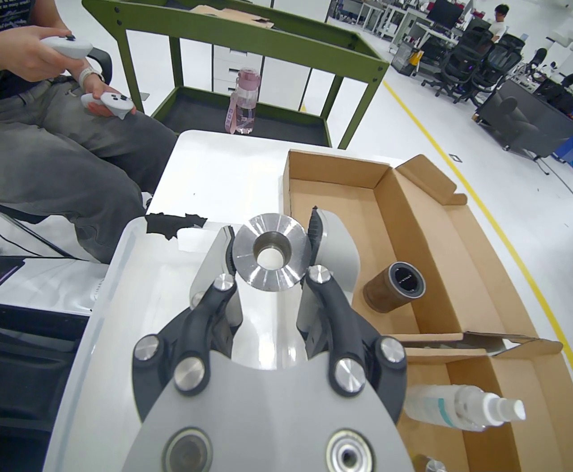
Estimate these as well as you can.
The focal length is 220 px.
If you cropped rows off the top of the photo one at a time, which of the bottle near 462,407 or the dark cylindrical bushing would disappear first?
The dark cylindrical bushing.
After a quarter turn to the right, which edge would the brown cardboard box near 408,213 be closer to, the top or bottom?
Bottom.
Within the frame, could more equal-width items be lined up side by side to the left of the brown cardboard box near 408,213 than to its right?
Yes.
